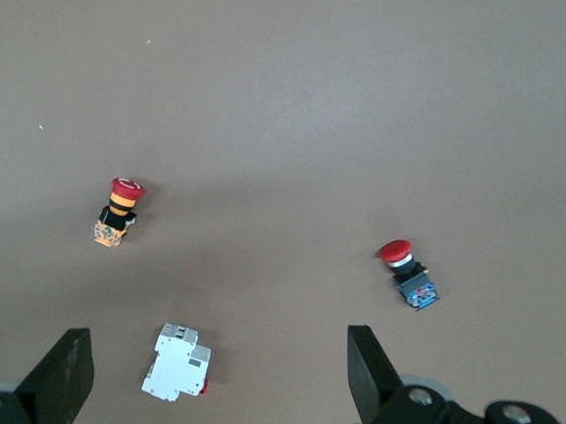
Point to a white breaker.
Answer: (176, 361)
